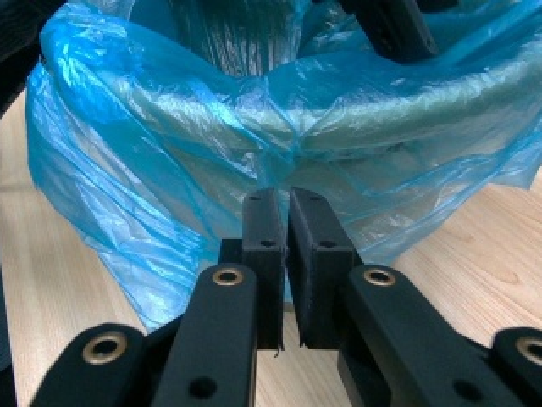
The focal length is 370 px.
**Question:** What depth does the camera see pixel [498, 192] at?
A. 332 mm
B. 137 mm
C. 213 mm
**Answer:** A.

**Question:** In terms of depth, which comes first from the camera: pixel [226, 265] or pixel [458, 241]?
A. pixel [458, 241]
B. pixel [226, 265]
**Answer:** B.

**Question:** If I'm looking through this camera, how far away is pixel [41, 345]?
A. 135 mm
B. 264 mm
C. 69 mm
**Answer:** B.

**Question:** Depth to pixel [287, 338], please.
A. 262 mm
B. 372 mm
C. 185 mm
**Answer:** A.

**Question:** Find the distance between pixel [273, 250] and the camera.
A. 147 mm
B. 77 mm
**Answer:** B.

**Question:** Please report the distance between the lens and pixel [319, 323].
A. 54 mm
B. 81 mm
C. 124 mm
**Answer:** B.

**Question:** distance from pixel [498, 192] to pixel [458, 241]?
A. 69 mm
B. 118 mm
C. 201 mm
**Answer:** A.

